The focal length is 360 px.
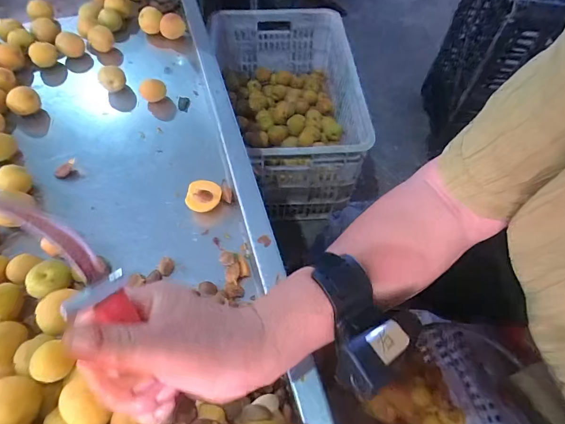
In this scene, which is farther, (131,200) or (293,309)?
(131,200)

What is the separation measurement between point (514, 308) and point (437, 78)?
3.027 ft

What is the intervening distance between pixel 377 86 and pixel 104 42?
0.888m

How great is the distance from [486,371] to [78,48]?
87.7 centimetres

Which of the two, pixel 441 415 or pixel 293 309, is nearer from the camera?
pixel 293 309

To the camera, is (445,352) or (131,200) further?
(445,352)

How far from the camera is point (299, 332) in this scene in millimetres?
248

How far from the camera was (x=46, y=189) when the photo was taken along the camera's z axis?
50.0 centimetres

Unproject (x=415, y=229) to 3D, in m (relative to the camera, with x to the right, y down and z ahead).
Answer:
(0.107, 0.014, 0.294)

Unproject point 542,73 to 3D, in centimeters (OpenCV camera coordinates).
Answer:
(16.3, -8.7, 22.7)

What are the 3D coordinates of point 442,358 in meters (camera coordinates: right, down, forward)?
(0.285, 0.260, 0.667)

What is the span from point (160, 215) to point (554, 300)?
42.4 cm

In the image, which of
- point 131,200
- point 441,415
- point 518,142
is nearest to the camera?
point 518,142

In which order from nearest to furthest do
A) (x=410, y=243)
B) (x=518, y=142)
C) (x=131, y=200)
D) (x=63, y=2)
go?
(x=518, y=142), (x=410, y=243), (x=131, y=200), (x=63, y=2)

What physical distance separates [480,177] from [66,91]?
64.4 cm

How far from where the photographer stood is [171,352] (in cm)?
20.0

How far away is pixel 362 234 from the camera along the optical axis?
0.298 metres

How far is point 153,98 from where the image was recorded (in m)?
0.582

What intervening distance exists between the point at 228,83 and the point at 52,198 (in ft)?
2.348

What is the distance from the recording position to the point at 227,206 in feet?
1.580

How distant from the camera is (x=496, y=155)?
0.259 meters

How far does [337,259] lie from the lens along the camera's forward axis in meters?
0.279

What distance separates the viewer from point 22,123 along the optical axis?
22.27 inches
